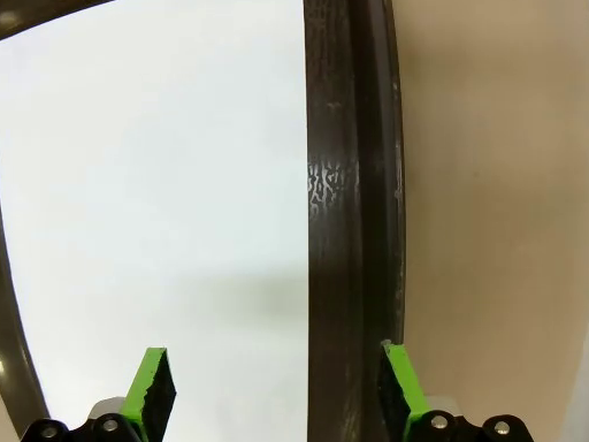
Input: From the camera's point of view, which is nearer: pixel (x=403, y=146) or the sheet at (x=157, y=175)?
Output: Out of pixel (x=403, y=146) and the sheet at (x=157, y=175), closest to the camera is pixel (x=403, y=146).
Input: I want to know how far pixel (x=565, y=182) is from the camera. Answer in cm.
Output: The range from the camera to pixel (x=565, y=182) is 15.9 cm.
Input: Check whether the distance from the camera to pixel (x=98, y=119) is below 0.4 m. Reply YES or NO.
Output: YES
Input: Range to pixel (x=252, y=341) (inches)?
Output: Along the camera's viewing axis, pixel (x=252, y=341) is 8.7 in out.
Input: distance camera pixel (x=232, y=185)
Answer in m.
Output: Pixel (x=232, y=185) lies at roughly 0.202 m from the camera.
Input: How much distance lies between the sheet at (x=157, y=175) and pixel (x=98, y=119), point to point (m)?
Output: The sheet at (x=157, y=175) and pixel (x=98, y=119) are 0.051 m apart.
